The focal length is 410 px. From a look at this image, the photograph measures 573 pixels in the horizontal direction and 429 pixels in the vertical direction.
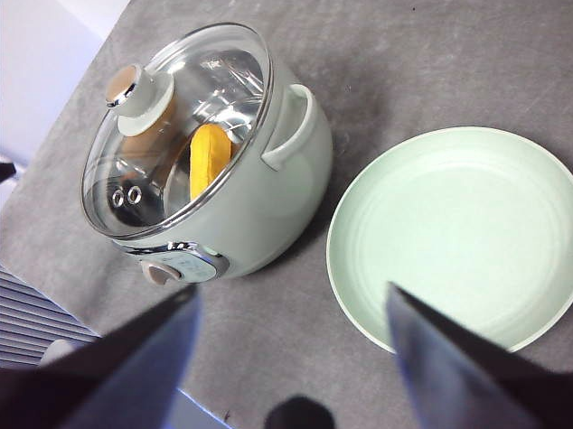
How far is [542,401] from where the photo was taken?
5.4cm

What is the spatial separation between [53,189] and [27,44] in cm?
73.5

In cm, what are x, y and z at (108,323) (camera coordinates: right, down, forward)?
(-23.3, 14.4, 54.1)

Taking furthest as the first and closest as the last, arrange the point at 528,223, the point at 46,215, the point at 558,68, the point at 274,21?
the point at 46,215
the point at 274,21
the point at 558,68
the point at 528,223

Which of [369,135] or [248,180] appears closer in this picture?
[248,180]

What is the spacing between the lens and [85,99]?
914 millimetres

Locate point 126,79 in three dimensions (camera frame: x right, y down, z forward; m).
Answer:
(-0.141, -0.120, 0.364)

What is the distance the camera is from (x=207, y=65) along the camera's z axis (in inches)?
17.41

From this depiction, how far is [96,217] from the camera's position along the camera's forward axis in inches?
15.46

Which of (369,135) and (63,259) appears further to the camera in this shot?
(63,259)

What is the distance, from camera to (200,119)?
1.573 feet

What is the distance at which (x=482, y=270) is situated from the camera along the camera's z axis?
315mm

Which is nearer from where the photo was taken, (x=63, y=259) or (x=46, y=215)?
(x=63, y=259)

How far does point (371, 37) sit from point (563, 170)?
294 millimetres

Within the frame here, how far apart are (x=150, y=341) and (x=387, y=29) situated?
502 mm

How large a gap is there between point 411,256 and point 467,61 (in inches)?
8.31

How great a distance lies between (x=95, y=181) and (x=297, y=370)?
27.7cm

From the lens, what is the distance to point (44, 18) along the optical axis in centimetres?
122.5

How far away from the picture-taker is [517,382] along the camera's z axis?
57mm

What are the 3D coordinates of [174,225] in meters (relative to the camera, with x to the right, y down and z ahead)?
(-0.091, 0.009, 0.333)

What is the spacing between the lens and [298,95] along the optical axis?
351 mm

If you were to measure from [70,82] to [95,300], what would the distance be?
3.492 feet

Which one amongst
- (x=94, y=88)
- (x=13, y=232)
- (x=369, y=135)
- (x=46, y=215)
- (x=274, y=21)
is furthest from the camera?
(x=94, y=88)
